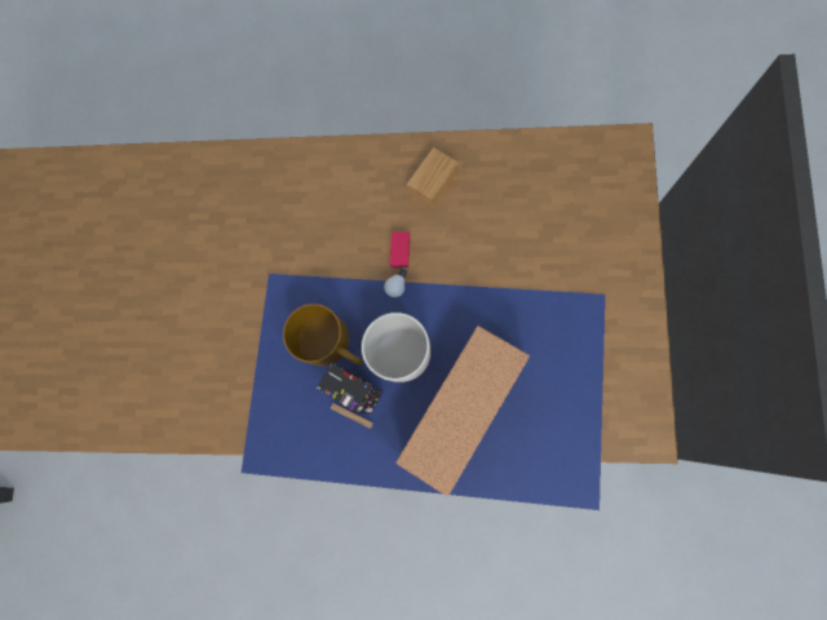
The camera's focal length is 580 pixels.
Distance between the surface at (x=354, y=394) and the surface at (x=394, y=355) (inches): 5.0 in
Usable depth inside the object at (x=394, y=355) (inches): 3.3 in
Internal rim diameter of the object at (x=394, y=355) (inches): 3.5 in
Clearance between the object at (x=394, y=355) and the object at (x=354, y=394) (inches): 0.7 in
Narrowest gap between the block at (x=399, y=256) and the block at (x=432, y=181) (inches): 2.4 in
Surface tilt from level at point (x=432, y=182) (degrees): 1 deg
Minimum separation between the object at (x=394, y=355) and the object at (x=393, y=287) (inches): 1.8 in
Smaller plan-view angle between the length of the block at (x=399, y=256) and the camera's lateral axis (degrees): 87 deg
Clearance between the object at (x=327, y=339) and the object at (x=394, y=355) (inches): 0.5 in
